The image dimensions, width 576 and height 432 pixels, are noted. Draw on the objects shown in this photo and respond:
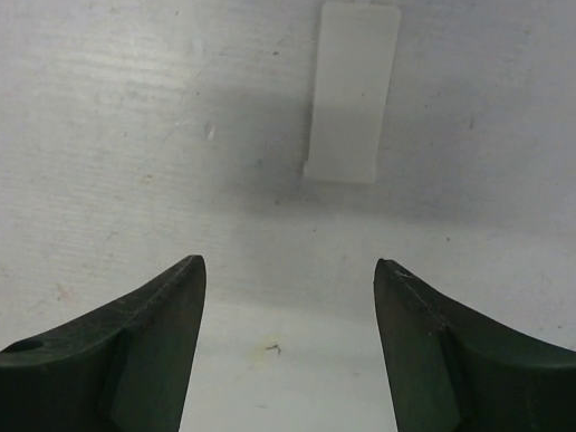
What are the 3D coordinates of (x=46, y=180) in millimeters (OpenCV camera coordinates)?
(-92, -14, 168)

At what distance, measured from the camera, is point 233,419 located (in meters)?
0.254

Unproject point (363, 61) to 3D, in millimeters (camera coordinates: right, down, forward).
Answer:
(24, -50, 141)

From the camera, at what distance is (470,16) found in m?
0.132

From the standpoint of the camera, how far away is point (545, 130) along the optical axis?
5.99 inches

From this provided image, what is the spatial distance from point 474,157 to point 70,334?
0.140 meters

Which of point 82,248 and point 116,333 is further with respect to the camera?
point 82,248

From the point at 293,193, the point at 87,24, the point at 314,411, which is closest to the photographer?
the point at 87,24

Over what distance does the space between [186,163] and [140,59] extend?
3.9 centimetres

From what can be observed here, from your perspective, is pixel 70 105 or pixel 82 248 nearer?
pixel 70 105

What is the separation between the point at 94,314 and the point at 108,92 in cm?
8.5

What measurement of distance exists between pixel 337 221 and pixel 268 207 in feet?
0.092

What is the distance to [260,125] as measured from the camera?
15.4 cm

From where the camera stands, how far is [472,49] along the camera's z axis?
138 millimetres

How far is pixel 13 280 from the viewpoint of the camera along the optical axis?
197 millimetres

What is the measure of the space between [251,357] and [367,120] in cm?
13.5

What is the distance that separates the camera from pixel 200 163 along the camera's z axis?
16.2 cm

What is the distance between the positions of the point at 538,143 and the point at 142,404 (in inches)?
5.93

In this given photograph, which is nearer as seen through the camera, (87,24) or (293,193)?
(87,24)

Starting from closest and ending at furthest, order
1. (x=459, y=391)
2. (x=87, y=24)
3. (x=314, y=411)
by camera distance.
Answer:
(x=459, y=391) → (x=87, y=24) → (x=314, y=411)

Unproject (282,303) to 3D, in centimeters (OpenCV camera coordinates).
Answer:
(-0.2, 4.0, 20.1)

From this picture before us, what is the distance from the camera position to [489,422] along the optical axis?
6.2 cm

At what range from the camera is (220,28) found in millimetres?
136
